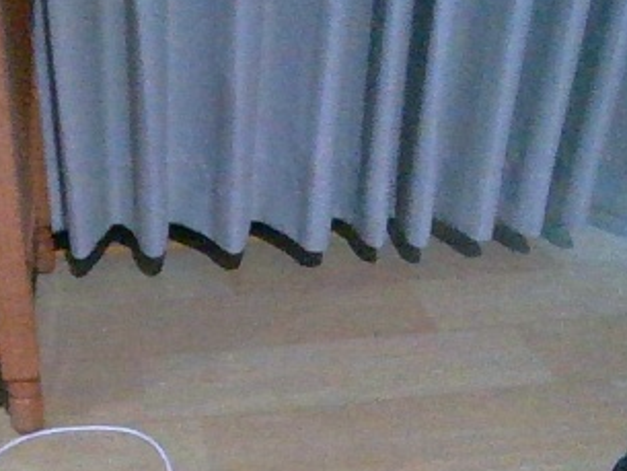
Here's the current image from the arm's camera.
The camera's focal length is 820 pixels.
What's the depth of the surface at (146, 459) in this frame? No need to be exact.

35 in

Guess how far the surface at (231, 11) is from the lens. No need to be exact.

38 in

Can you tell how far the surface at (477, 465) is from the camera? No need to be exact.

37 in

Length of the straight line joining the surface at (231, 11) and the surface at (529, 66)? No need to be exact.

15 in

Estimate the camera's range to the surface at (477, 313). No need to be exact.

46 in

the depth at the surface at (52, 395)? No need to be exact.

38 in

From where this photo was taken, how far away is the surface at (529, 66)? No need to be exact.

41 in

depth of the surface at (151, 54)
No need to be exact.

37 in

